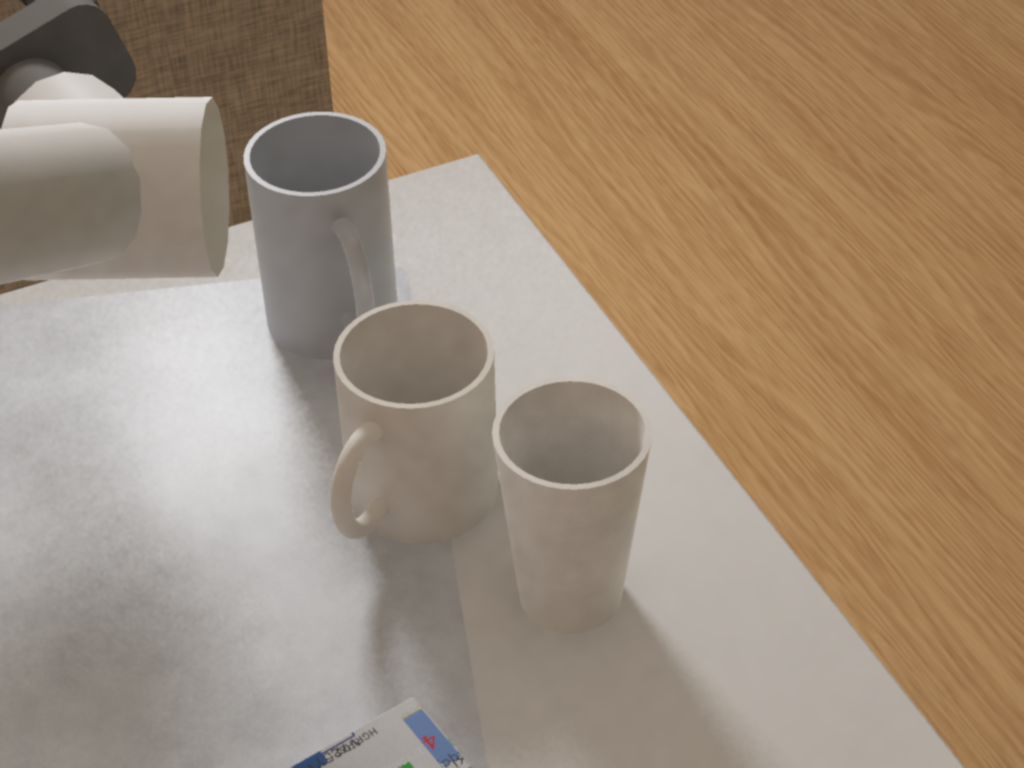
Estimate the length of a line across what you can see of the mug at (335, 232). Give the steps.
Real size ≈ 7.3 cm
Endpoints: (256, 244), (391, 225)
Apparent size = sqrt((391 - 256)^2 + (244 - 225)^2) = 136 px
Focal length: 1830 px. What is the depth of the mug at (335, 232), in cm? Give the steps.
Depth = focal length * real size / apparent size = 1830 * 7.3 / 136 = 98.2 cm
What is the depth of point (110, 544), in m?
0.924
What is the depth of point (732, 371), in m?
1.898
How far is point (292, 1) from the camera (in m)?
1.409
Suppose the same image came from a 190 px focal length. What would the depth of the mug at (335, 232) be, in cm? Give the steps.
Depth = focal length * real size / apparent size = 190 * 7.3 / 136 = 10.2 cm
